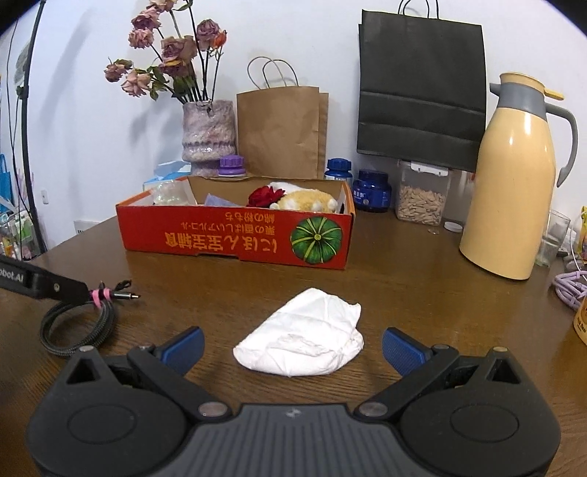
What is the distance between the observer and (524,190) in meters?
0.261

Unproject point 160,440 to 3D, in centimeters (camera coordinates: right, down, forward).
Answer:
(-2.7, 3.5, 4.1)

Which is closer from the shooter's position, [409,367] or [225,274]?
[409,367]

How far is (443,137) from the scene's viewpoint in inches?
16.17

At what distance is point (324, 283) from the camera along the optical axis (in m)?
0.295

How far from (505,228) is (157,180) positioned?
70.7cm

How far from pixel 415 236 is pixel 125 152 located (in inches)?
36.26

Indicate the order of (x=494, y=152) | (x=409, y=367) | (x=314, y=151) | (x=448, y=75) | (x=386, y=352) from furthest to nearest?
1. (x=314, y=151)
2. (x=448, y=75)
3. (x=494, y=152)
4. (x=386, y=352)
5. (x=409, y=367)

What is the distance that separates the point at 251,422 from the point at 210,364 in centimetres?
15.1

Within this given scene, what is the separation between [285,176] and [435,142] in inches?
12.56

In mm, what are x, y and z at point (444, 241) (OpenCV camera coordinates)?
(262, -40, 426)

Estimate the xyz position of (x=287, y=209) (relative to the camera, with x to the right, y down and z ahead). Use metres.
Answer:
(-0.007, -0.060, 0.294)

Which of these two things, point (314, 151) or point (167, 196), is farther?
point (314, 151)

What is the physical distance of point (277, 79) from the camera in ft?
1.798

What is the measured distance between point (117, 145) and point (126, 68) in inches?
14.01

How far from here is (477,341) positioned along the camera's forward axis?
0.207 meters

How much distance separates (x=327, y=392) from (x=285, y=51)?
0.687m

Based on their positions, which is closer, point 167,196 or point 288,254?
point 288,254

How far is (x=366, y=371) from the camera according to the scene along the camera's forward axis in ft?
0.611

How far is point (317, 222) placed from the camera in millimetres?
295

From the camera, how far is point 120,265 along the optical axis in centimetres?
31.5

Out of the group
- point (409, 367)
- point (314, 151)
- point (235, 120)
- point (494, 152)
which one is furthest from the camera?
point (235, 120)

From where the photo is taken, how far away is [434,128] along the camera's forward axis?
411mm
